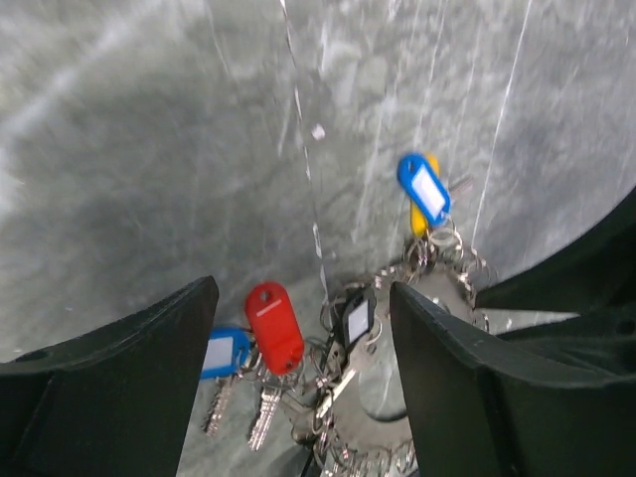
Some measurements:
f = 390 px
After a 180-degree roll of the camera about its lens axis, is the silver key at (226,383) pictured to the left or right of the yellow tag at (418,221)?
Right
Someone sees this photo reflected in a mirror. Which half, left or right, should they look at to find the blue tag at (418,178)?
Left
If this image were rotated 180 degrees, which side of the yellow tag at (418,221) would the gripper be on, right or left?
Right
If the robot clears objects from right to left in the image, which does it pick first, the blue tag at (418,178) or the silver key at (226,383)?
The blue tag
